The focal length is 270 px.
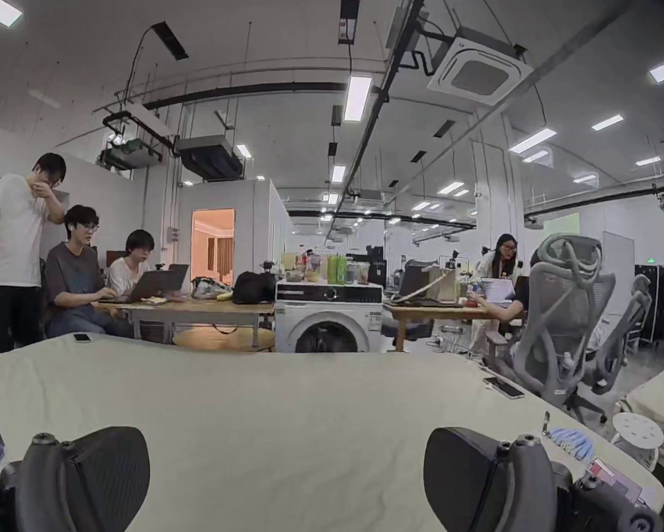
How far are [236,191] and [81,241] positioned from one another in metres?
5.291

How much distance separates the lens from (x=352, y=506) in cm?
30.0

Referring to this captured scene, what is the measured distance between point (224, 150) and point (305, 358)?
5.142 m

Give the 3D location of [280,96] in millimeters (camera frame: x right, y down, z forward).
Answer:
(-1075, -4189, 5868)

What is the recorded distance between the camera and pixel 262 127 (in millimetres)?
7072

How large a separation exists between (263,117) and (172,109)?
2.471m

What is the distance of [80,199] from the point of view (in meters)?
3.535

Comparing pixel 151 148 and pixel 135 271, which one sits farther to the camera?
pixel 151 148

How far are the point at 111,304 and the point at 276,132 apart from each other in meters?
7.547

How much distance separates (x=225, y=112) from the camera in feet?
20.013

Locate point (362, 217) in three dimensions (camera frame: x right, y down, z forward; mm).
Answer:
(957, -1516, 8454)

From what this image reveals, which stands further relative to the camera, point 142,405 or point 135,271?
point 135,271

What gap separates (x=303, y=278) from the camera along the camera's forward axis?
1622 mm

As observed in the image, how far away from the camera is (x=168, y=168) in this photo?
5.398 m

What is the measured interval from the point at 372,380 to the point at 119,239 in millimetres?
6050

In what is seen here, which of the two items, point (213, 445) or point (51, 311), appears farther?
point (51, 311)

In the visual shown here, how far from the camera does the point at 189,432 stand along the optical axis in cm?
43.7

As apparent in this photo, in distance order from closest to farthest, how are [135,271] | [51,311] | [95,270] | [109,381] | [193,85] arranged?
1. [109,381]
2. [51,311]
3. [95,270]
4. [135,271]
5. [193,85]

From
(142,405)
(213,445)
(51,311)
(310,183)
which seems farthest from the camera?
(310,183)

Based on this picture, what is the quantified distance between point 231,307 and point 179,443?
920 mm

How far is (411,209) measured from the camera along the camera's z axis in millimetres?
8645

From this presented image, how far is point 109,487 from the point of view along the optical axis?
4.5cm

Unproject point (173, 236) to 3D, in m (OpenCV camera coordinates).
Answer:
(-3.708, -0.784, 5.707)
